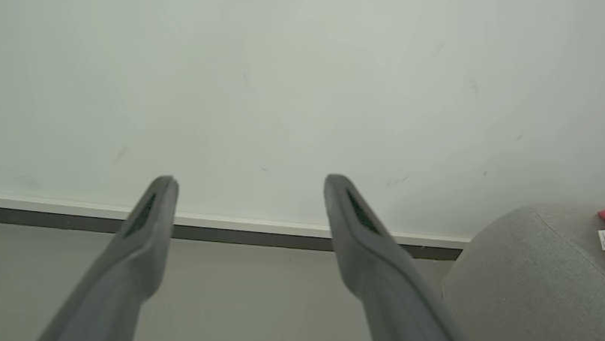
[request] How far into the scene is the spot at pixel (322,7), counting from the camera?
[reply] 588 mm
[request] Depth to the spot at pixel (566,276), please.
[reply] 523 mm
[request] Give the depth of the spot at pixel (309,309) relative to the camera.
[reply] 727 mm
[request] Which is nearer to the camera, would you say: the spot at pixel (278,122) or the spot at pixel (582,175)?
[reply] the spot at pixel (278,122)
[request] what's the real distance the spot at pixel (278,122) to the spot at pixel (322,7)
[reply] 210 mm
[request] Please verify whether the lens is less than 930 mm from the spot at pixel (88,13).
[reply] yes
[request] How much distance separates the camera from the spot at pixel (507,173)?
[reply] 878 mm
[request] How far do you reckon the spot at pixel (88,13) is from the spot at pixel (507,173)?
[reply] 892 mm
